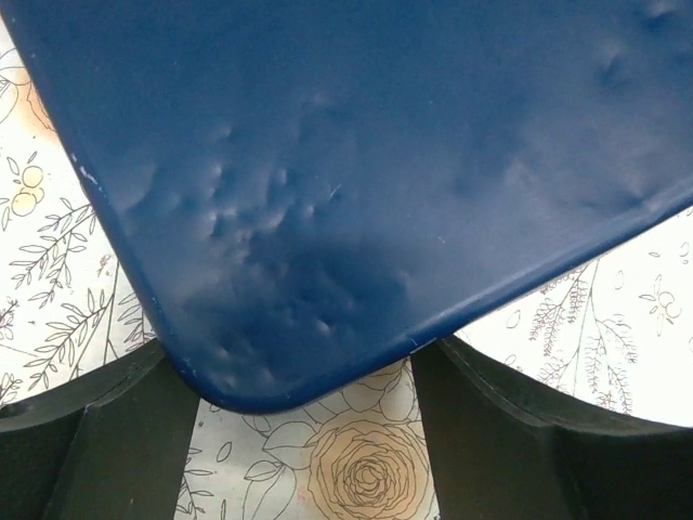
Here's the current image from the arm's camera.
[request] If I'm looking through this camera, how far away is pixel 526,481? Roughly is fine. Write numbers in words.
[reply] Seven centimetres
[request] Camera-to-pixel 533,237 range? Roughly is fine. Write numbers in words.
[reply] Ten centimetres
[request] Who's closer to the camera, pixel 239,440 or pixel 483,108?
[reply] Pixel 483,108
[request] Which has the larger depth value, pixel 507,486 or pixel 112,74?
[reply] Pixel 112,74
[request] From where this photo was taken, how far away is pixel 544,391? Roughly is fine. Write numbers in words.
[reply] Nine centimetres
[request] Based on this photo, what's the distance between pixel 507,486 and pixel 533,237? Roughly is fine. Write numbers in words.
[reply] Five centimetres
